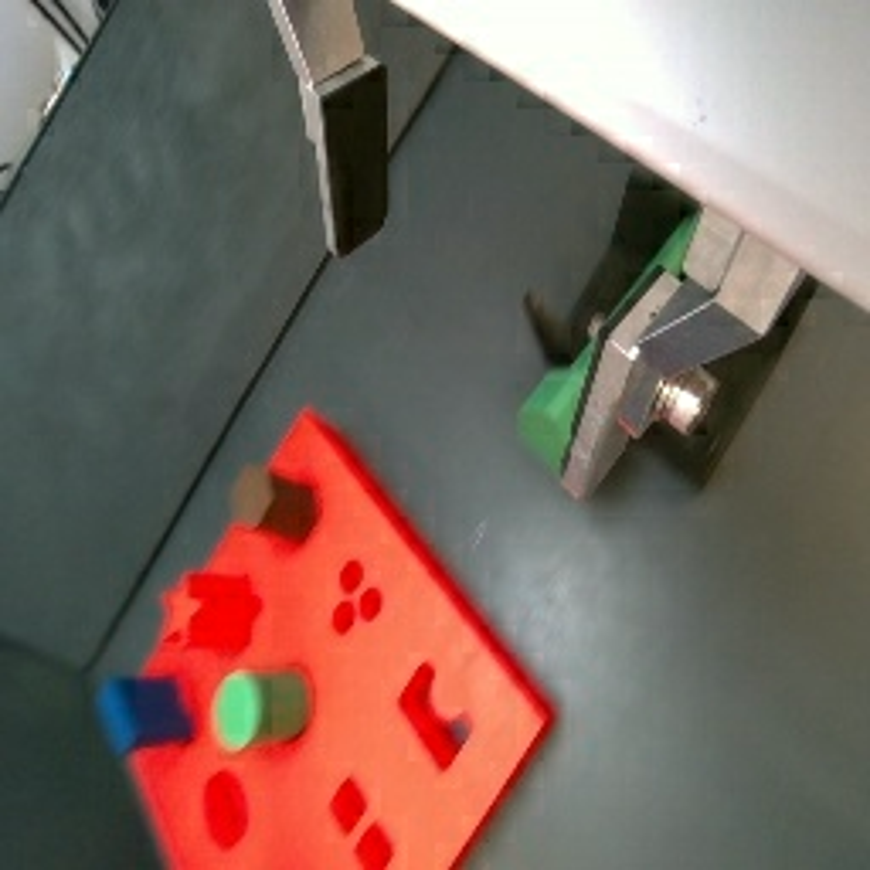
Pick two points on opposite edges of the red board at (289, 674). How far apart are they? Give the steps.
Actual size ~ 21.5 cm
Endpoints: (173, 588), (481, 818)
Size in pixels = sqrt((481 - 173)**2 + (818 - 588)**2) = 384 px
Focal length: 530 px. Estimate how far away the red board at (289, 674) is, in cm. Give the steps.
Depth = focal length * actual size / size in pixels = 530 * 21.5 / 384 = 29.7 cm
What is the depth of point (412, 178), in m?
0.462
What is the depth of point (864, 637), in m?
0.279
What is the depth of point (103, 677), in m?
0.482
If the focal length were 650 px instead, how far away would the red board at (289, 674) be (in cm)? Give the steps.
Depth = focal length * actual size / size in pixels = 650 * 21.5 / 384 = 36.4 cm
